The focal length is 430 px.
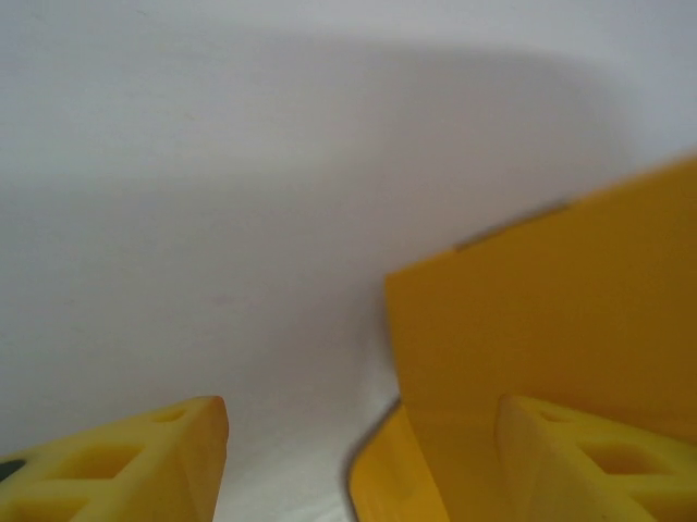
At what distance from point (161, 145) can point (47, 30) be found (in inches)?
1.56

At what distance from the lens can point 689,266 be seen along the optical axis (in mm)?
68

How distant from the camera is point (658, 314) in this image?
0.07 m

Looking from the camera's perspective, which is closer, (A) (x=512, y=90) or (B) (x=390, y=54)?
(B) (x=390, y=54)

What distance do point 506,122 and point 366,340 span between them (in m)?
0.14

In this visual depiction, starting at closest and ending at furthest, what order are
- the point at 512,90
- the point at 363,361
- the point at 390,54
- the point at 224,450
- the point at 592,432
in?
the point at 592,432 < the point at 224,450 < the point at 363,361 < the point at 390,54 < the point at 512,90

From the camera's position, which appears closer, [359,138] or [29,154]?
[29,154]

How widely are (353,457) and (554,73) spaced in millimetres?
239

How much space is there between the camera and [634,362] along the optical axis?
7.5cm

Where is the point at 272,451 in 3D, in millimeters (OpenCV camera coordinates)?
(-21, 55, 121)

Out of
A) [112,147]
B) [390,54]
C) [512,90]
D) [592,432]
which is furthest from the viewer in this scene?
[512,90]

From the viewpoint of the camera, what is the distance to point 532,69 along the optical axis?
0.775 ft

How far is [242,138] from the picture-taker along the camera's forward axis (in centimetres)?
13.5

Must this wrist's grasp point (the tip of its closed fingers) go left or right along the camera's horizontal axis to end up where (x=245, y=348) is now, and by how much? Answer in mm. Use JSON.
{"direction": "left", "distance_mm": 31}

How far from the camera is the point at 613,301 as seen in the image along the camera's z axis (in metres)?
0.08

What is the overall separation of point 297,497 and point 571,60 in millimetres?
284

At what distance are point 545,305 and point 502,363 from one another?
0.02m

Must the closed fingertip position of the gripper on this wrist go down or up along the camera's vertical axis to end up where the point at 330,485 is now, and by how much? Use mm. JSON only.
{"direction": "down", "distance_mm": 33}

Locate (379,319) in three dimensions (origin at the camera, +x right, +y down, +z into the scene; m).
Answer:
(0.012, 0.020, 0.149)

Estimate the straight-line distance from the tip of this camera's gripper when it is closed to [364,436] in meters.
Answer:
0.05

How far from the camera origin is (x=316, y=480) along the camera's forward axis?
4.98 inches

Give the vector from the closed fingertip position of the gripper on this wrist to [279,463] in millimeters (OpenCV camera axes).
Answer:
(-21, 24, 29)

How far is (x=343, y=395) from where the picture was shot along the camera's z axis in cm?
13.7

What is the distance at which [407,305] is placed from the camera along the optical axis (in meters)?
0.14

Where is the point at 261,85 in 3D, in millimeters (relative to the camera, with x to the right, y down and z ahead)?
(-28, -59, 143)

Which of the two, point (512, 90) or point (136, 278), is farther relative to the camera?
point (512, 90)

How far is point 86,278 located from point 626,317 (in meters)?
0.12
